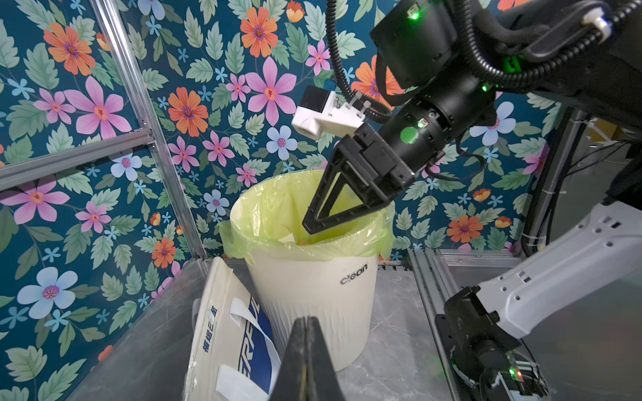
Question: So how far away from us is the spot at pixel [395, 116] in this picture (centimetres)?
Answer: 20.8cm

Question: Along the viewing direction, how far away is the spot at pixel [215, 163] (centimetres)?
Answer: 67.9cm

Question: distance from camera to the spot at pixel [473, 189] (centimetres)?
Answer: 59.8cm

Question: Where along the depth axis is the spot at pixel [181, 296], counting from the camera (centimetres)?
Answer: 65.1cm

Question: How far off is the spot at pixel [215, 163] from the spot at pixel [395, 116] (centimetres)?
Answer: 59.8cm

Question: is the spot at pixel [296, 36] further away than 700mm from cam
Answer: No

